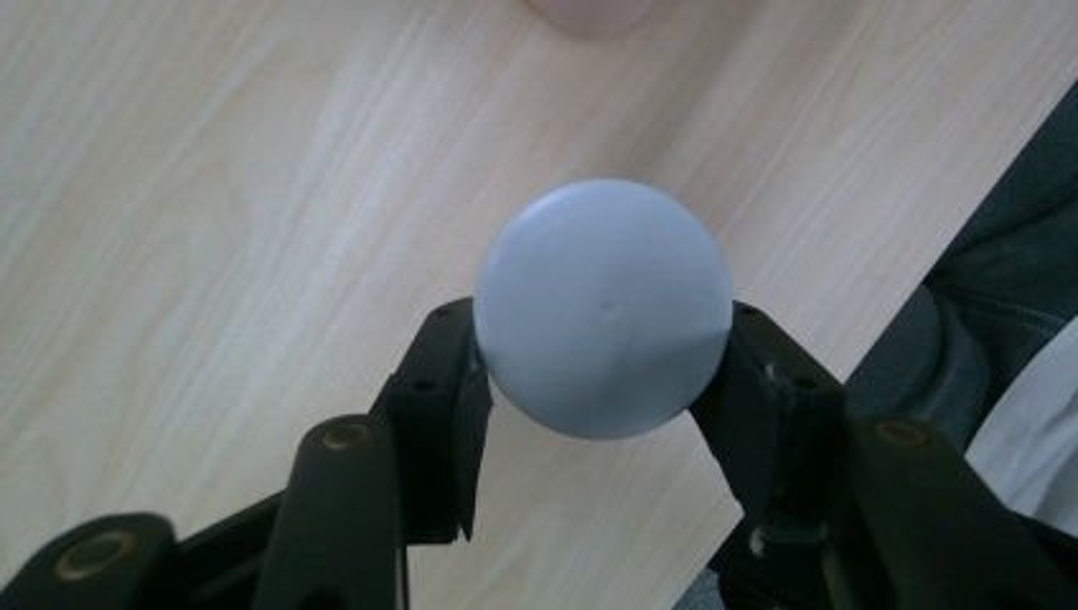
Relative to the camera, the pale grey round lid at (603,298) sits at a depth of 8.4 centimeters.
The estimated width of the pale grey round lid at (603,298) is 4.0 centimeters.
